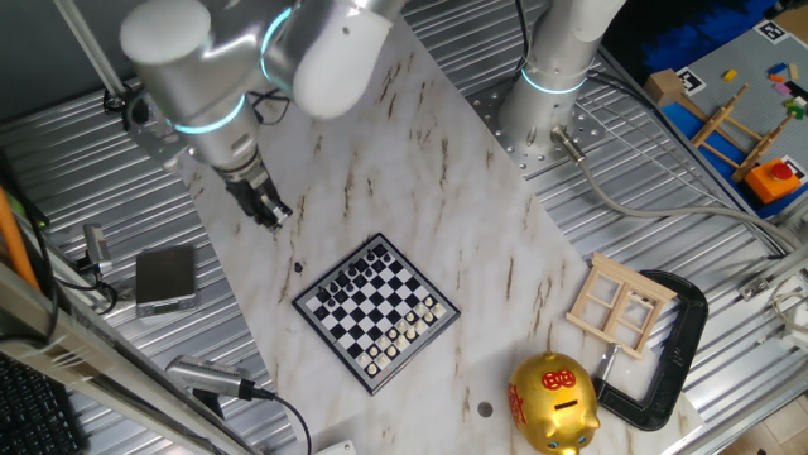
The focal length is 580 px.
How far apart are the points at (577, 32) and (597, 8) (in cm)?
5.6
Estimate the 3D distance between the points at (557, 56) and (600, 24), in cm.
8.7
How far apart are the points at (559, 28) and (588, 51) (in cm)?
7.7
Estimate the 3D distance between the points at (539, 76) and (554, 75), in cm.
3.0
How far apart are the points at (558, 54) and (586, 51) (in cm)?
4.7
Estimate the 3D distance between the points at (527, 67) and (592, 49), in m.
0.122
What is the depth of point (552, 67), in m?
1.027
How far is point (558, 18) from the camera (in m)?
0.947
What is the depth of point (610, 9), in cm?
91.7
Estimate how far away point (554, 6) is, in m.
0.941
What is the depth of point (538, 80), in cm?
106.8
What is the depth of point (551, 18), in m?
0.963
